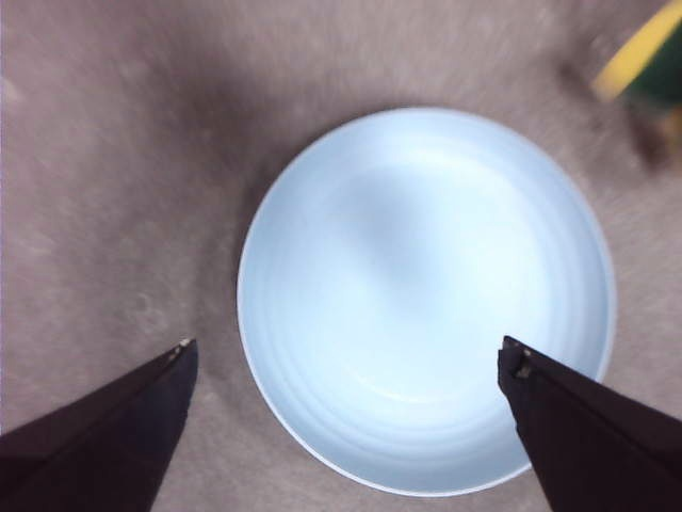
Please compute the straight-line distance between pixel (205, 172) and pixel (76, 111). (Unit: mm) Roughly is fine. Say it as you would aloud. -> Eighty-two millimetres.
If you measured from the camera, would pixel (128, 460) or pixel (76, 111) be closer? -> Pixel (128, 460).
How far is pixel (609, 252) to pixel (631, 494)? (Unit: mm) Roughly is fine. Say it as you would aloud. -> Two hundred forty-eight millimetres.
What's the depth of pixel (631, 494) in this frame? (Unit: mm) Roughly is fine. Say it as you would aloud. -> Eighty-two millimetres.
